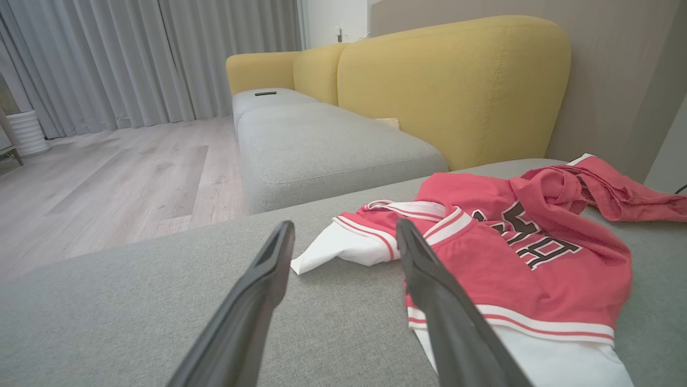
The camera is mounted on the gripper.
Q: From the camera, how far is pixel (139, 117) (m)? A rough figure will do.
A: 3.03 m.
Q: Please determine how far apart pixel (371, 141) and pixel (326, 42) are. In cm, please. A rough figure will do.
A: 221 cm.
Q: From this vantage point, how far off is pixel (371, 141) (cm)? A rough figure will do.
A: 78 cm.
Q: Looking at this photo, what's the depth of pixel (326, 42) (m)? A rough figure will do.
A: 2.49 m.
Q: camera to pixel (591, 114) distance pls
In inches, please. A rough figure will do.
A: 27 in.
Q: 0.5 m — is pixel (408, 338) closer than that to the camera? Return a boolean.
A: True
